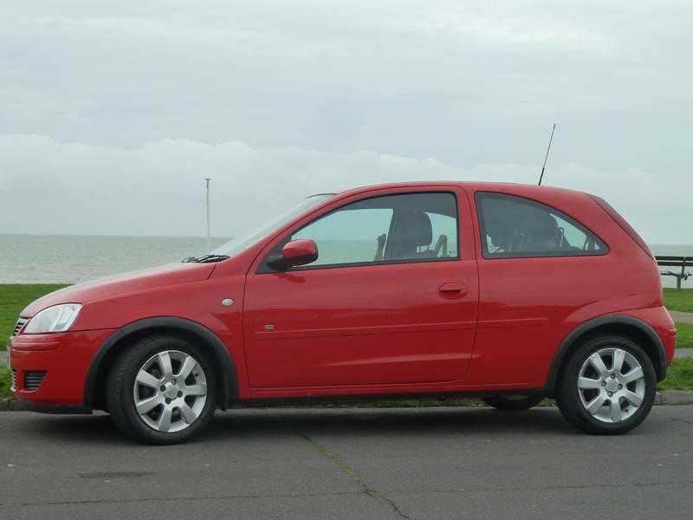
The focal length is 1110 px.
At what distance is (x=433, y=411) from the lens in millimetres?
9250

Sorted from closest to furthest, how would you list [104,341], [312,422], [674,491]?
1. [674,491]
2. [104,341]
3. [312,422]

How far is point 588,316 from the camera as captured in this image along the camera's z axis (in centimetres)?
791

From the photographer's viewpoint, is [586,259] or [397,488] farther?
[586,259]

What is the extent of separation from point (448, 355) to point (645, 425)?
191 cm

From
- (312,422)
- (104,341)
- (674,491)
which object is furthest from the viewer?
(312,422)

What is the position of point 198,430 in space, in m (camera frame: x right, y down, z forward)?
(-0.98, 1.13, 7.38)

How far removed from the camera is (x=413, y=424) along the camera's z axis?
8539 millimetres

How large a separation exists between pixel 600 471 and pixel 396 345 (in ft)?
5.42

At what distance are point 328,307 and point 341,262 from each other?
35 centimetres

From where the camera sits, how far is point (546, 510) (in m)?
5.54

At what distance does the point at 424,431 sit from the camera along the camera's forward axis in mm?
8180

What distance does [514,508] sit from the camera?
5594 mm

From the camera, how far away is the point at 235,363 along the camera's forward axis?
7387 mm

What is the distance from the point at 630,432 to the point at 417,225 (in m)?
2.22

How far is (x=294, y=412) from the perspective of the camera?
29.7ft

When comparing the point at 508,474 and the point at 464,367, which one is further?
the point at 464,367

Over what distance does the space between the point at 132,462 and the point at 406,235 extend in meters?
2.47

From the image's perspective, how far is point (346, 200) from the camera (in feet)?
25.8

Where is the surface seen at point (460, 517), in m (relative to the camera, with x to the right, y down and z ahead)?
(0.55, 1.24, 5.36)

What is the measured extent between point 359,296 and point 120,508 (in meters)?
2.54

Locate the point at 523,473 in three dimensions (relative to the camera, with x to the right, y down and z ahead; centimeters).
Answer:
(104, 126, 654)
